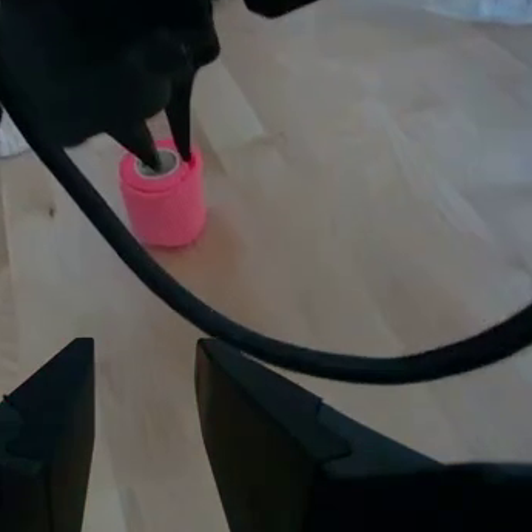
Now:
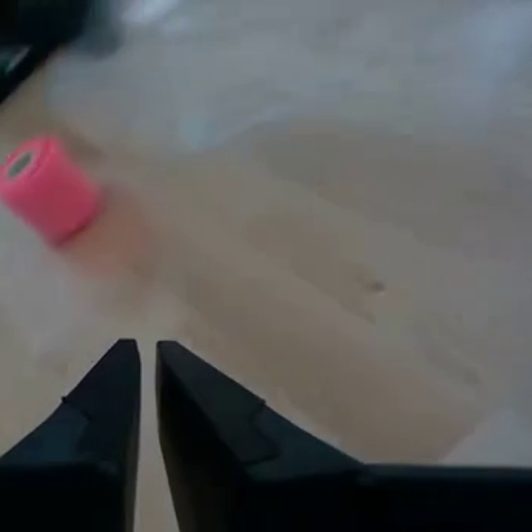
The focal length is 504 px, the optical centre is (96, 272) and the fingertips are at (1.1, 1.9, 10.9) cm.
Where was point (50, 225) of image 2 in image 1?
[150, 236]
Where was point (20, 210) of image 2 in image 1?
[131, 208]
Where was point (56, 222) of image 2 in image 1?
[157, 237]
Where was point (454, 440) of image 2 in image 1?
out of view
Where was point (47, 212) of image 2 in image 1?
[154, 224]
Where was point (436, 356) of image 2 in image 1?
out of view
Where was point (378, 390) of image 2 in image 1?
out of view
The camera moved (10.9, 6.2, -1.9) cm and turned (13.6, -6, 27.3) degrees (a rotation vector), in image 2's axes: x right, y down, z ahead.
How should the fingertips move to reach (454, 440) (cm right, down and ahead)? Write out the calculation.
In image 1: out of view, so can't triangulate
Depth by eye ~ 16.9 cm
Right of the camera = (x - centre x) * depth / focal length = (454 - 96) * 16.9 / 504 = 12.0 cm
Down from the camera = (y - centre y) * depth / focal length = (440 - 272) * 16.9 / 504 = 5.6 cm
From the fingertips = (right, down, depth) - fingertips = (12.0, 5.6, 16.9) - (1.1, 1.9, 10.9) = (10.9, 3.7, 6.0) cm
Is that point where the fingertips would close? no
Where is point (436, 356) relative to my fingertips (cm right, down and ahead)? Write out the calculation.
In image 1: out of view, so can't triangulate
Depth by eye ~ 18.6 cm
Right of the camera ~ 12.7 cm
Down from the camera ~ 3.1 cm
From the fingertips = (right, down, depth) - fingertips = (12.7, 3.1, 18.6) - (1.1, 1.9, 10.9) = (11.6, 1.2, 7.7) cm
Is that point where the fingertips would close? no
